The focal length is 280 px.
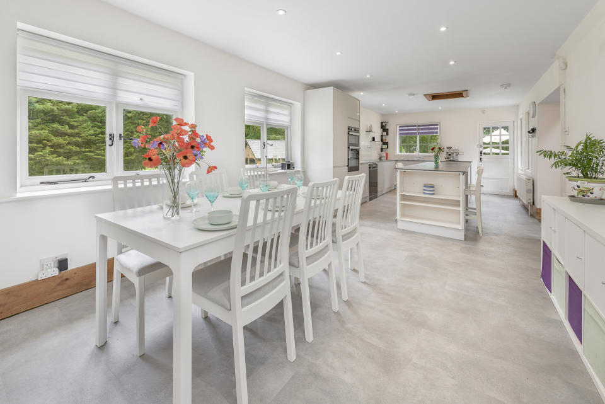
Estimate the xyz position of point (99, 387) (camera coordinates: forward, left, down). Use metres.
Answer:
(1.36, 0.98, 0.90)

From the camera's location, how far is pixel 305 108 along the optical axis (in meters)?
5.22

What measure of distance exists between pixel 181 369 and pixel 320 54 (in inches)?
148

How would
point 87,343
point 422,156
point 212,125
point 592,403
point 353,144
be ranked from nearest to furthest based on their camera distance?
point 592,403
point 87,343
point 212,125
point 353,144
point 422,156

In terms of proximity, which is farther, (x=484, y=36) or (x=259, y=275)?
(x=484, y=36)

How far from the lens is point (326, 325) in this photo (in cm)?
186

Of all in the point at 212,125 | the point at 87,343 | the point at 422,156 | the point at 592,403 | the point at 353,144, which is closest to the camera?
the point at 592,403

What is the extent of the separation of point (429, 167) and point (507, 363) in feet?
10.2

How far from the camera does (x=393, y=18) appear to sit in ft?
9.16

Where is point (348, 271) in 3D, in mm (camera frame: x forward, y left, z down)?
(2732, -443, 678)

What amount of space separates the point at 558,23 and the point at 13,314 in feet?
17.9

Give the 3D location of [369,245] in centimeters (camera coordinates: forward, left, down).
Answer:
(348, -83, 54)

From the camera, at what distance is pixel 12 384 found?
54.5 inches

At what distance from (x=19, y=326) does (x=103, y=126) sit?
1.76 meters

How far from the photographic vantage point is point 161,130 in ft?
9.77

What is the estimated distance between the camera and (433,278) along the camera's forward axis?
2568 mm

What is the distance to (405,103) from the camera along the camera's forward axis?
23.3ft

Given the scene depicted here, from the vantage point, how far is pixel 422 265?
9.43 feet

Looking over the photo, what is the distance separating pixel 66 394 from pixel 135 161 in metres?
2.21

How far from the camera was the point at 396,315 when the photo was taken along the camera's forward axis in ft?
6.48

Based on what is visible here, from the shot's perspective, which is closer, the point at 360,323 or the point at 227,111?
the point at 360,323

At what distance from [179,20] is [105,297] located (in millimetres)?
2609

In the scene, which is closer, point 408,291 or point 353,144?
point 408,291
